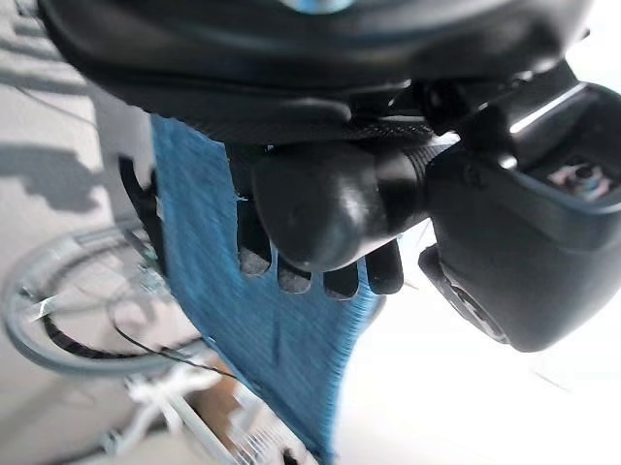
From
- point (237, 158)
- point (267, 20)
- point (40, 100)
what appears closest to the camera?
point (267, 20)

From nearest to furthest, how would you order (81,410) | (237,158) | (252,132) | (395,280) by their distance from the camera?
1. (252,132)
2. (237,158)
3. (395,280)
4. (81,410)

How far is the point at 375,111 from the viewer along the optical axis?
6.6 centimetres

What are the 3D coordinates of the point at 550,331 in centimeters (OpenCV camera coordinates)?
(5.4, 2.2, 7.0)

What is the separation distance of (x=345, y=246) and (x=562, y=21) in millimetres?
60

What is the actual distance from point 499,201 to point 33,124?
81.2cm

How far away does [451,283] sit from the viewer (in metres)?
0.092

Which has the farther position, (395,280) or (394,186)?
(395,280)

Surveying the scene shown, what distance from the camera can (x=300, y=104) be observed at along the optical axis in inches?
2.23

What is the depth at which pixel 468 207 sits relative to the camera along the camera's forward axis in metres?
0.071

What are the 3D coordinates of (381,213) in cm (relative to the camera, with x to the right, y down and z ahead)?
(1.7, -0.8, 8.5)

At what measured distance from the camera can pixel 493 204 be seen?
0.064m

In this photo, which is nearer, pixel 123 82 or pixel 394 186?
pixel 123 82

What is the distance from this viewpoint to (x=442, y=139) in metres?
0.091

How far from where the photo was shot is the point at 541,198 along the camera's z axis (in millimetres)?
55

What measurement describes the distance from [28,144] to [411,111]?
798 millimetres

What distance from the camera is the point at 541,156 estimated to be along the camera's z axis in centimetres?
6.1

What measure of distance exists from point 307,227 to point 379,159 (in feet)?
0.097

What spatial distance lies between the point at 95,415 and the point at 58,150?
2.822ft

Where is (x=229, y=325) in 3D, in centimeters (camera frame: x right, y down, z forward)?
(-12.3, 10.8, 37.8)

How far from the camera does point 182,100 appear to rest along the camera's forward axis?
0.053m

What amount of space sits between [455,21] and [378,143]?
0.147 feet
